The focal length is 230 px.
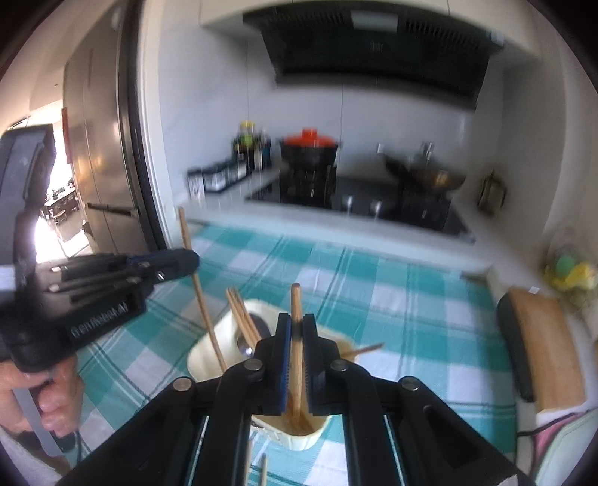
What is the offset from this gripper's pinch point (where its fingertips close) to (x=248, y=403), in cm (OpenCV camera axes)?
(-1.5, 0.8, -7.0)

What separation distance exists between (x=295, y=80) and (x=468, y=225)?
2.959ft

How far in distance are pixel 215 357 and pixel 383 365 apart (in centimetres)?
26.4

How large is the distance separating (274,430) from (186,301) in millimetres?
363

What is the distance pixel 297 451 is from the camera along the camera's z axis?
22.5 cm

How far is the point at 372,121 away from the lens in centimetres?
85.4

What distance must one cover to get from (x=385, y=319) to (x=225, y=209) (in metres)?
0.557

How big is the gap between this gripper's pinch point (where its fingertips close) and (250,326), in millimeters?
155

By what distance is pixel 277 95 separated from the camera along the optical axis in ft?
2.999

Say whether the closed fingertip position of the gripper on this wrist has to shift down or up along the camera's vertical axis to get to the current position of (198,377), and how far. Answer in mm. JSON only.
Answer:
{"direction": "down", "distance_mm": 92}

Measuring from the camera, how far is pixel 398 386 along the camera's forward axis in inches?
2.48

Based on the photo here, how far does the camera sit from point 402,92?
726mm

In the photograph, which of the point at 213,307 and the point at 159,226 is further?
the point at 159,226

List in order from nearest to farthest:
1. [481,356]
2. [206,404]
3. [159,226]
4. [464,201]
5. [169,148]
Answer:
[206,404] < [481,356] < [169,148] < [159,226] < [464,201]

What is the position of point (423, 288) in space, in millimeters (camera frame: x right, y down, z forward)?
(300, 69, 473)

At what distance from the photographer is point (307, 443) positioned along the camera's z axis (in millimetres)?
192

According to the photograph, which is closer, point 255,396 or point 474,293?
point 255,396

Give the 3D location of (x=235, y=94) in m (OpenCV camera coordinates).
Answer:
(-0.278, -0.772, 0.855)

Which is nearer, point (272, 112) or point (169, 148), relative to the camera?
point (169, 148)

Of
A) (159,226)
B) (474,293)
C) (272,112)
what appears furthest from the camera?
(272,112)

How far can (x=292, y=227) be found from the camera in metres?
0.624

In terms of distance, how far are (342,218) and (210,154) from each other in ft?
2.030

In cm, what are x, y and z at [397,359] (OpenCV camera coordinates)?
(17.5, 17.2, 33.6)

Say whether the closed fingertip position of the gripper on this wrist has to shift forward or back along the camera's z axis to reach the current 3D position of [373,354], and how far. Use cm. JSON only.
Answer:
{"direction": "forward", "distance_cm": 22.1}

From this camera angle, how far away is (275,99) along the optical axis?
928mm

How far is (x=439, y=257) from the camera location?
1.673 ft

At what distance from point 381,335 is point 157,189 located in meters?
0.763
